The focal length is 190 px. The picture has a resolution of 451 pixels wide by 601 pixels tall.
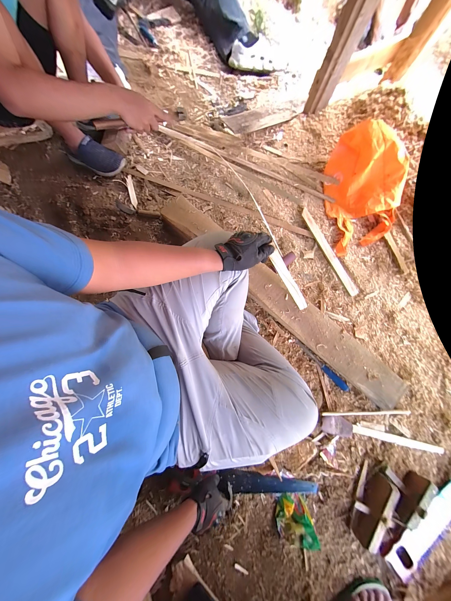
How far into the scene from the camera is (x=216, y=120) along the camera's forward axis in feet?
2.915

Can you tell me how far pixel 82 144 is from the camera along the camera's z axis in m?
0.752

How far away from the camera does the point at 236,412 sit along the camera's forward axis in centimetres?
43.7

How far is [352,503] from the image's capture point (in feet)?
1.963

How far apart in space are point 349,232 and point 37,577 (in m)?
1.065

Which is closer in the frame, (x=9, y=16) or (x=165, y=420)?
(x=165, y=420)

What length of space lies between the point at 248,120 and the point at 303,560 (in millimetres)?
1587

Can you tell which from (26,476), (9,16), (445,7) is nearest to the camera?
(26,476)

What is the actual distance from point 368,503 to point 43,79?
1450mm

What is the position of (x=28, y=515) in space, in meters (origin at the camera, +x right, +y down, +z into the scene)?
(-0.145, 0.158, 0.141)

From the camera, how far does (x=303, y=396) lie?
0.490m

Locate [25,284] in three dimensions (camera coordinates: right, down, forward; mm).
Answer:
(-209, -17, 199)

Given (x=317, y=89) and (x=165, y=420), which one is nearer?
(x=165, y=420)

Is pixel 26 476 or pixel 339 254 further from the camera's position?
pixel 339 254

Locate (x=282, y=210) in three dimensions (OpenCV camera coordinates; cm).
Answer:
(24.9, -39.4, 83.7)

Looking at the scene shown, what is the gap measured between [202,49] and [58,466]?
161.9 centimetres

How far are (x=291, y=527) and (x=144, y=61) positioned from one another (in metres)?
2.033

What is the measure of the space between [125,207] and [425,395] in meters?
1.344

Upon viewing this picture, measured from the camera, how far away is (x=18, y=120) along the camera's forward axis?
67.9 cm

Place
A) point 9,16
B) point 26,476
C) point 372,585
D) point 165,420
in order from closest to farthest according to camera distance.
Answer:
point 26,476, point 165,420, point 9,16, point 372,585

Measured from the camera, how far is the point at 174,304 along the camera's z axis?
0.469m

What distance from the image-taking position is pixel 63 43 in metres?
0.653

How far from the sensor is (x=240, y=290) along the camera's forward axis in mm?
547
